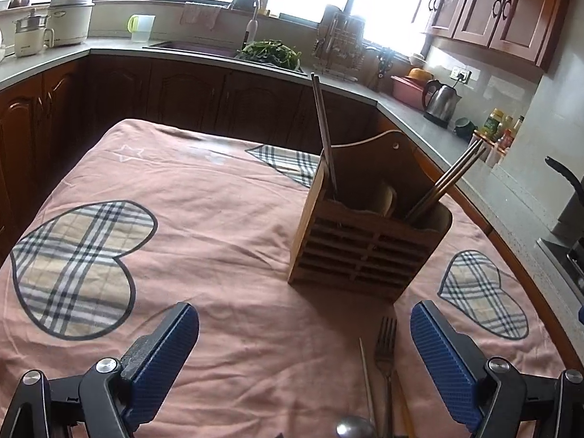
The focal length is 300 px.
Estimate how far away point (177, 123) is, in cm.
126.5
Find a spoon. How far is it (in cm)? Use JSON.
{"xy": [355, 431], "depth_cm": 20.7}
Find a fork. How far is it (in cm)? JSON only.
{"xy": [385, 358], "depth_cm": 28.2}
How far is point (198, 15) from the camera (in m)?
1.370
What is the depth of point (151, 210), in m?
0.349
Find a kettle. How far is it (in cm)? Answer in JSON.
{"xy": [440, 101], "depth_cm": 134.9}
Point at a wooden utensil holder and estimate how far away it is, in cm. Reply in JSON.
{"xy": [367, 239], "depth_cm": 29.8}
